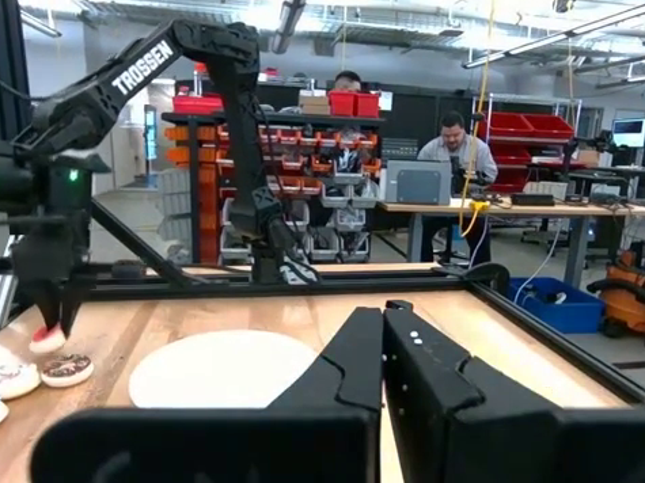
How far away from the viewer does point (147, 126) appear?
4.283 metres

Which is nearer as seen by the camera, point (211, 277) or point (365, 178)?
point (211, 277)

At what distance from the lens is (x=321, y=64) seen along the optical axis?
481.4 centimetres

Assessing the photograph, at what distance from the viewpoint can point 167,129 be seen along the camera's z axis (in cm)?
249.4

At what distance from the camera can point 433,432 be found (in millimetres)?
65

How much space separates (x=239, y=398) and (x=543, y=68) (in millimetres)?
5538

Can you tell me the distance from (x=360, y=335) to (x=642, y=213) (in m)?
3.191

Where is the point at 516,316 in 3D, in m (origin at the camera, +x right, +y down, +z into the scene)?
(0.292, 0.113, 0.647)

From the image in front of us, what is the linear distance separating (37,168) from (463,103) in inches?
168.71

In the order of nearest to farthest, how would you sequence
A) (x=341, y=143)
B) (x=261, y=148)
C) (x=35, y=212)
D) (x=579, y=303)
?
1. (x=35, y=212)
2. (x=261, y=148)
3. (x=341, y=143)
4. (x=579, y=303)

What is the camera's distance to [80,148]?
1.602ft

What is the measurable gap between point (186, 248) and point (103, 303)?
1.960 m

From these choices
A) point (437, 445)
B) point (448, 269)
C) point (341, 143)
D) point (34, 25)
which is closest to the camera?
point (437, 445)

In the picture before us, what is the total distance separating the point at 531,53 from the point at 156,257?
5.279m

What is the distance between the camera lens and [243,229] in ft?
2.358

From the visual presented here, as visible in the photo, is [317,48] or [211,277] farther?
[317,48]

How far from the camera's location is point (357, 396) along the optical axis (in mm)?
61

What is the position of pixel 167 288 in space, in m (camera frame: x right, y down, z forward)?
(-0.244, 0.074, 0.702)

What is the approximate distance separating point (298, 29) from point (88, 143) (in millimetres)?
4680

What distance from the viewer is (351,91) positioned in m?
2.189

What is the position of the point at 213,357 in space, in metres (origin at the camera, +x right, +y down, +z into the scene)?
(-0.122, 0.131, 0.499)

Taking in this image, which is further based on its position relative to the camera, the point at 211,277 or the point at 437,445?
the point at 211,277

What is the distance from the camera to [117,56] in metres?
0.525
